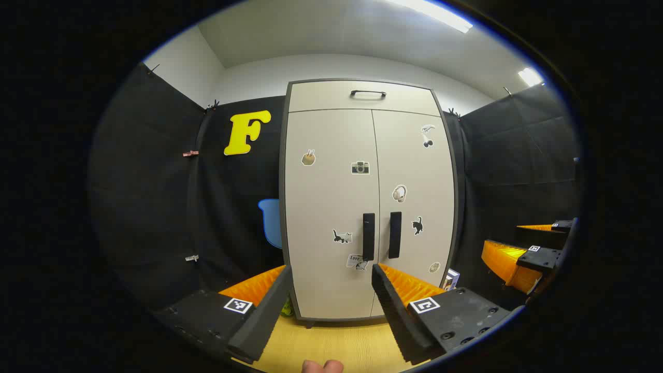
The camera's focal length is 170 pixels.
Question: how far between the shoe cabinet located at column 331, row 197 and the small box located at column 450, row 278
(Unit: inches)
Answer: 24

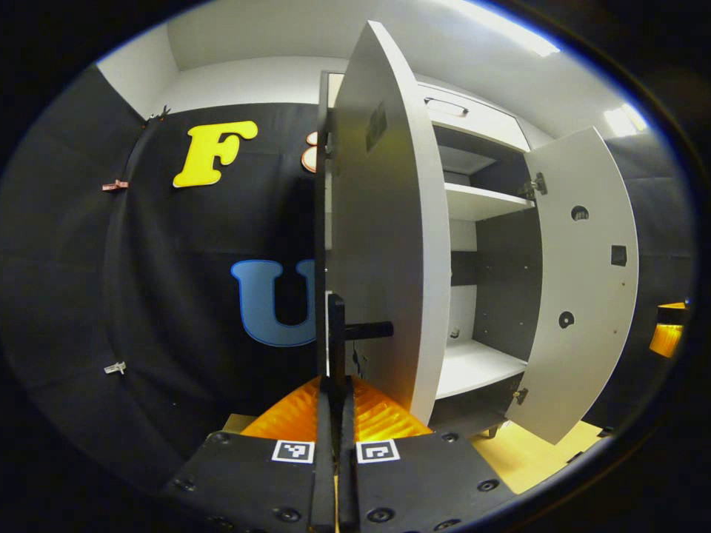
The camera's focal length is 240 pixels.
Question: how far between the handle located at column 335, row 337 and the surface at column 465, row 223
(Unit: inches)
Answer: 29

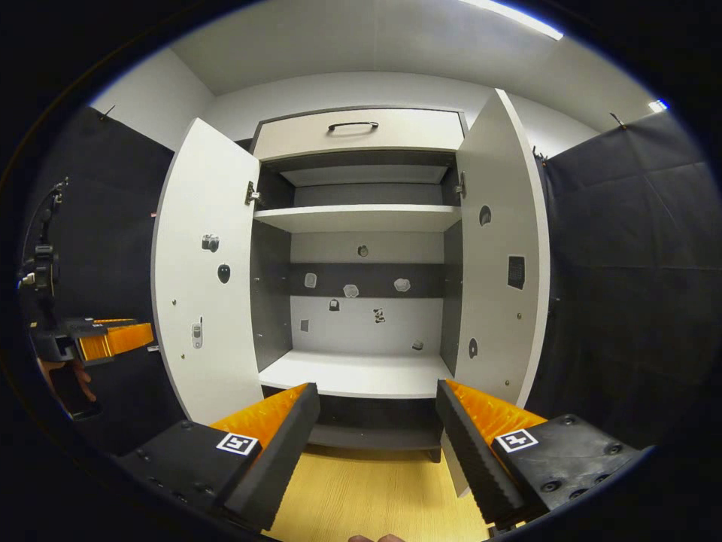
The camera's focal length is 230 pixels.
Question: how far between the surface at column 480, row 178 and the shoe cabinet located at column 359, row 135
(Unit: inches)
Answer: 11

